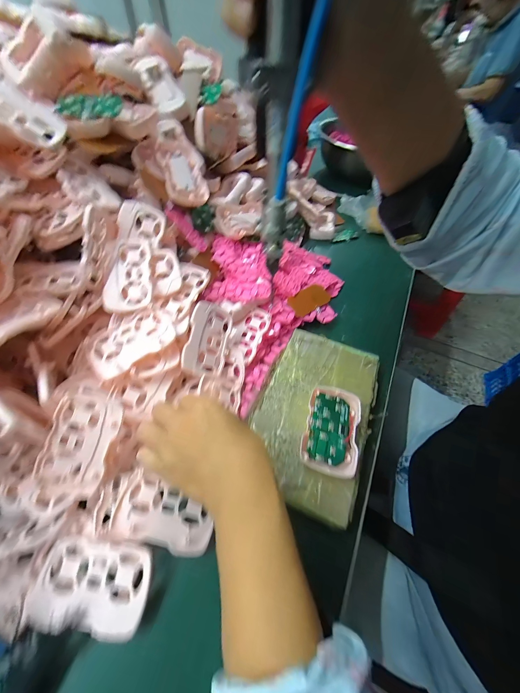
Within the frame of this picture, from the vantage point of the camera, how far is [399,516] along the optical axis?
32.2 centimetres

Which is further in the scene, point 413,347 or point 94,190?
point 413,347

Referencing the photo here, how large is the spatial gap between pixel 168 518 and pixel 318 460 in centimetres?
14.9

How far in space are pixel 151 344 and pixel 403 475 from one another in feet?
1.20

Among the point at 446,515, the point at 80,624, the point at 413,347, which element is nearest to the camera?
the point at 80,624

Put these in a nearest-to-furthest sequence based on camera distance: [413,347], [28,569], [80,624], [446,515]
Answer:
[80,624]
[28,569]
[446,515]
[413,347]

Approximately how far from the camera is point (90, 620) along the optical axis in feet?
0.63

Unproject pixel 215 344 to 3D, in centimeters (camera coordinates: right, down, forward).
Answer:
(-5.6, -0.2, 31.0)

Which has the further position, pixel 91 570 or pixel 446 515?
pixel 446 515

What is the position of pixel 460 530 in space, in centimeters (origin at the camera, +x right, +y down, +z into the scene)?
(22.6, 20.8, 28.0)

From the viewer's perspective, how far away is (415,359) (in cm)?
132.8

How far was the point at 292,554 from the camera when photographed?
147 millimetres

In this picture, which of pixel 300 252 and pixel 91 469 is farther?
pixel 300 252

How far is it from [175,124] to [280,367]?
390 mm

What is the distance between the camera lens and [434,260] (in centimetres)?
26.2

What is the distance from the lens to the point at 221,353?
31.4 cm

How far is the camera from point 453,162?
191mm

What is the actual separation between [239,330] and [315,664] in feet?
0.97

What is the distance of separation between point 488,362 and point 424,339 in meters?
0.31

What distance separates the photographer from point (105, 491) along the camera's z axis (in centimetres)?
22.6

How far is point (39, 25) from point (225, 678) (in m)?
0.59

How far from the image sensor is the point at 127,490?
0.24m

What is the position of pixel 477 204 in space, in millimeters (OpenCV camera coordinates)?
(188, -122, 215)
